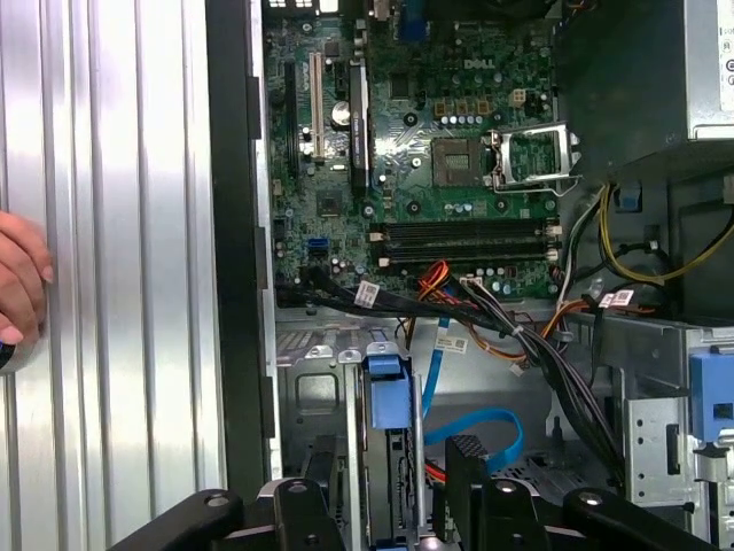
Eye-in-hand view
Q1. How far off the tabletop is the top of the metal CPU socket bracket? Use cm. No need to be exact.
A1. 4 centimeters.

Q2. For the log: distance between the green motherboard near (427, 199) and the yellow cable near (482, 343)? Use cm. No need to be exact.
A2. 13 centimeters.

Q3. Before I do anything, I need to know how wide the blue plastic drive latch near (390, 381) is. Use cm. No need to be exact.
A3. 2 centimeters.

